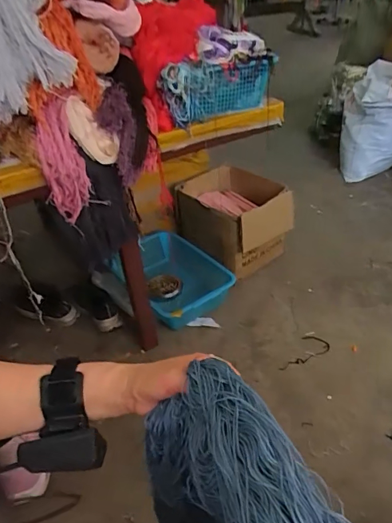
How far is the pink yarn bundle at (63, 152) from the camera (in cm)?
84.1
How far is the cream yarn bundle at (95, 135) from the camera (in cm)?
86.0
